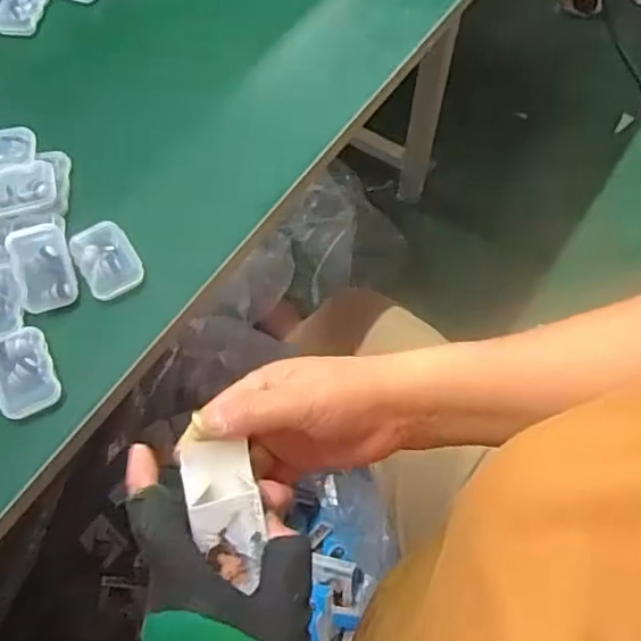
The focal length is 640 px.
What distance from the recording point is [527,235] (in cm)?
132.7

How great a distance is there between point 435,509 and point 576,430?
0.296m

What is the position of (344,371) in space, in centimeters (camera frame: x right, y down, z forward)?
(1.4, 3.0, 39.0)

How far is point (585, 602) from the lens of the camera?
22.3 cm

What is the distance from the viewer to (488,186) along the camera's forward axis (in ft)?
4.413

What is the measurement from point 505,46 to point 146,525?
1434 millimetres

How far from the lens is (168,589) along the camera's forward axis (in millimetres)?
323

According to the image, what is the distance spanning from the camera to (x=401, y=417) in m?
0.395

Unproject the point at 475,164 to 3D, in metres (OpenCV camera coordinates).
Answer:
(0.320, -0.325, 1.355)

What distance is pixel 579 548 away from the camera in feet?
0.783

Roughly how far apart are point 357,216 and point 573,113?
548mm

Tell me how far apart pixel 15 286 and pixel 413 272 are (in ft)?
3.125

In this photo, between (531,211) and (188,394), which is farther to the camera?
(531,211)

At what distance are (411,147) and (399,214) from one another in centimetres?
13.5

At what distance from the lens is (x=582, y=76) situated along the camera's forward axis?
144.2cm

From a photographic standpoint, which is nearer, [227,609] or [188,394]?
[227,609]

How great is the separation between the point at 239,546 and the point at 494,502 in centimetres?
14.4

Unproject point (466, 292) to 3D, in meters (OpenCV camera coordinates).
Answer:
(0.286, -0.055, 1.292)

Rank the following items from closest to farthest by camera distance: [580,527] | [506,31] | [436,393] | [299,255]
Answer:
[580,527], [436,393], [299,255], [506,31]

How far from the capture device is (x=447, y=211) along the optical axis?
1314 mm

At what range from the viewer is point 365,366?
1.297ft

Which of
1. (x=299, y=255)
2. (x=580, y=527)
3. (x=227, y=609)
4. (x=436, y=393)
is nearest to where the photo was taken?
(x=580, y=527)

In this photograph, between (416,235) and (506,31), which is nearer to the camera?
(416,235)
